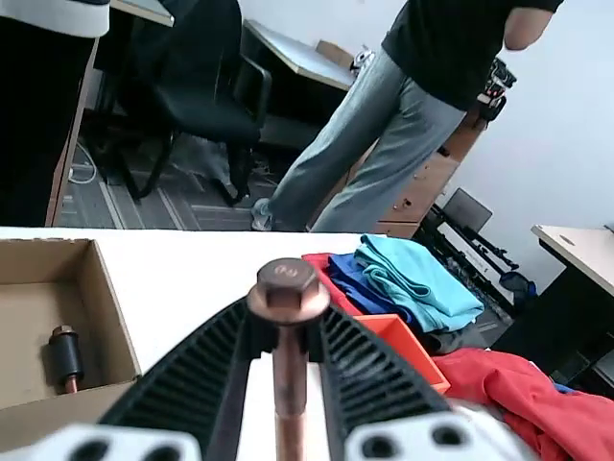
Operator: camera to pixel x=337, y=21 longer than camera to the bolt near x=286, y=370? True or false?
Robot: True
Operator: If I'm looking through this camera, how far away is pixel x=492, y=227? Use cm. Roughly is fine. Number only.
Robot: 261
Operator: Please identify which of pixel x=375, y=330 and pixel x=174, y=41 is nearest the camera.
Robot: pixel x=375, y=330
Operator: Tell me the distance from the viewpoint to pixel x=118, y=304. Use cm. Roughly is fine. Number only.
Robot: 35
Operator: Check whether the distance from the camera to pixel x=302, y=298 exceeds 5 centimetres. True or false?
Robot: True
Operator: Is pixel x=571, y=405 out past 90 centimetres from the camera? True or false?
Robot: False
